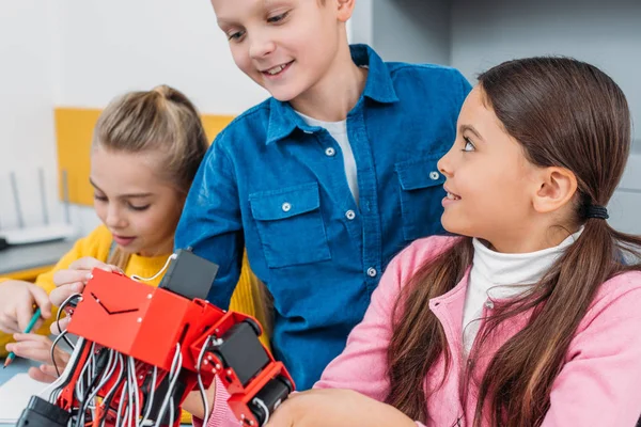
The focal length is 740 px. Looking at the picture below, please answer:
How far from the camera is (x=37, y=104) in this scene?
2.28 metres

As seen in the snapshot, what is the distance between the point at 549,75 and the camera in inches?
32.1

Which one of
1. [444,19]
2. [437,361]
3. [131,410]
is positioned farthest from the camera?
[444,19]

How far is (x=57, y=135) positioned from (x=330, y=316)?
1566 mm

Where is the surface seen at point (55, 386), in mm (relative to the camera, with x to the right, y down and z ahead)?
(-217, 142, 607)

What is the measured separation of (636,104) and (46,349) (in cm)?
105

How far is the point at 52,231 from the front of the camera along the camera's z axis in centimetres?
222

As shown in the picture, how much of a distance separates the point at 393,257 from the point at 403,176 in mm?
125

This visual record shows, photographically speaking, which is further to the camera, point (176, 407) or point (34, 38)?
point (34, 38)

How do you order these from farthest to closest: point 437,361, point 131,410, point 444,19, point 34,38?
point 34,38
point 444,19
point 437,361
point 131,410

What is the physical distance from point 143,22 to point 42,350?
1176mm

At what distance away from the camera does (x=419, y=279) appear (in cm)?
91

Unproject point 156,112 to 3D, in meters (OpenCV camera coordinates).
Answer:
(-0.28, -0.17, 1.28)

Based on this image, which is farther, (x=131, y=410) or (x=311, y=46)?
(x=311, y=46)

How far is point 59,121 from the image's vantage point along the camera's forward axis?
7.50 feet

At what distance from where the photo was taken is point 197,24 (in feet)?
6.02

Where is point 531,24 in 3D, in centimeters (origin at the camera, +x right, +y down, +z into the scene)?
(40, -36, 140)

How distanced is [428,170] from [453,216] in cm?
24

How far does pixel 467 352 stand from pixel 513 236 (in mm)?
144

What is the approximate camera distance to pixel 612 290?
77cm

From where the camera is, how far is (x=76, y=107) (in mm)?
2244

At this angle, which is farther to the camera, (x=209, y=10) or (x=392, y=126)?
(x=209, y=10)

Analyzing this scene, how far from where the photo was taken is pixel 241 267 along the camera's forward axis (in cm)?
117
